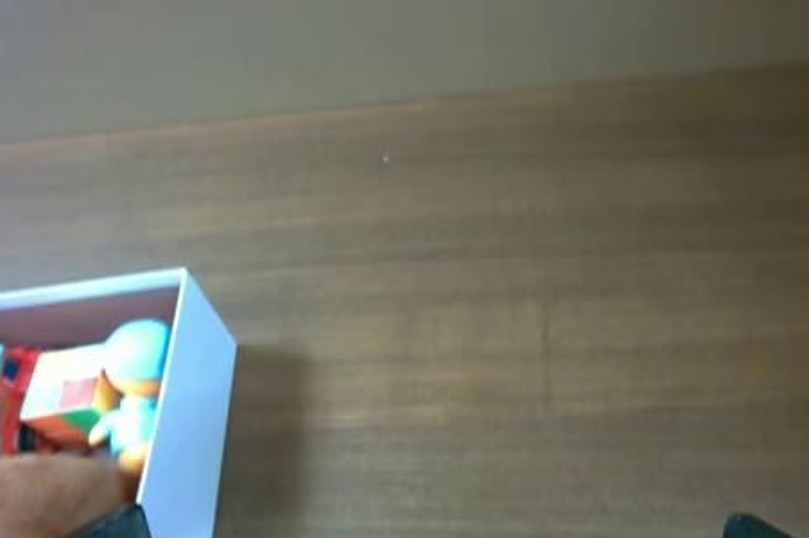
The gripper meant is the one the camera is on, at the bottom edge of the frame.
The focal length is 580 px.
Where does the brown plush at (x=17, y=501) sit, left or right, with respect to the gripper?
Left!

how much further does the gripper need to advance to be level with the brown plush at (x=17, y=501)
Estimated 16.5 cm.

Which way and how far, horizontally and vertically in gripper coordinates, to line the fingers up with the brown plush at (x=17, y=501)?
Shift 22.8 cm left and 14.3 cm down.

